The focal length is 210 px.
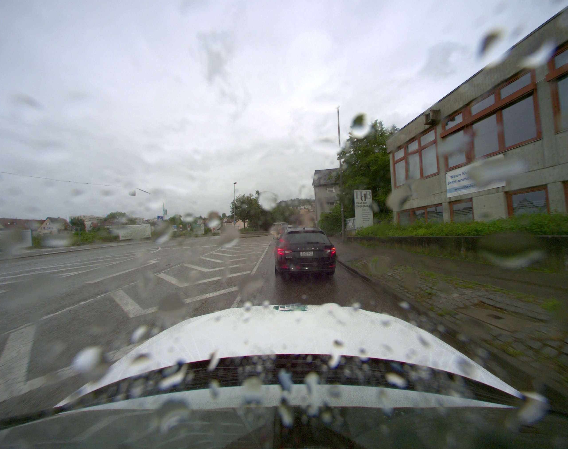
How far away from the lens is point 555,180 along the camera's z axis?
647 centimetres

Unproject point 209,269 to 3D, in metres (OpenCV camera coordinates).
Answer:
(-2.65, 1.58, 7.67)

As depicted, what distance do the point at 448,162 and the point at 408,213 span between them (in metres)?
4.41

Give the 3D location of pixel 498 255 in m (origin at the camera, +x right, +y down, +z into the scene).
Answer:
(5.97, 0.86, 5.87)

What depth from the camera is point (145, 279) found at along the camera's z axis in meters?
6.52

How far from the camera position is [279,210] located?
68.1 meters

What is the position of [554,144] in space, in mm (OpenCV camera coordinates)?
(8355, -2428, 6475)

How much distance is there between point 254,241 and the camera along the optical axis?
21.2 m

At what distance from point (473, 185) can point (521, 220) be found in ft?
12.4

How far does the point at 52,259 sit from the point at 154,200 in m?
20.7

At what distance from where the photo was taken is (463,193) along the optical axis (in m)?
9.35

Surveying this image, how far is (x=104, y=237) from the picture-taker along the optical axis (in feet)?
87.5

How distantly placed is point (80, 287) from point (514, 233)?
38.3 ft

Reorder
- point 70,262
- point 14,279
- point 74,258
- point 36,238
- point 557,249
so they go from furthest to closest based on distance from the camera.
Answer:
1. point 36,238
2. point 74,258
3. point 70,262
4. point 14,279
5. point 557,249

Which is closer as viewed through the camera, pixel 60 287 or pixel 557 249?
pixel 557 249

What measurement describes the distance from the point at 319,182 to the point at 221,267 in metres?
27.7

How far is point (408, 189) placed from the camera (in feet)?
42.0

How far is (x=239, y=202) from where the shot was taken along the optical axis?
45.1 m

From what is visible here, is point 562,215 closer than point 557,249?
No

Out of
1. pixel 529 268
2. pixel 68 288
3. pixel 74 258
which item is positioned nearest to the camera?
pixel 529 268

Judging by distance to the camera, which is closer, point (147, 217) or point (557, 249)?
point (557, 249)

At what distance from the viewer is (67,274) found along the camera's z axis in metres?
7.58

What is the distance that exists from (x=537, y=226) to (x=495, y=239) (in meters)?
0.87
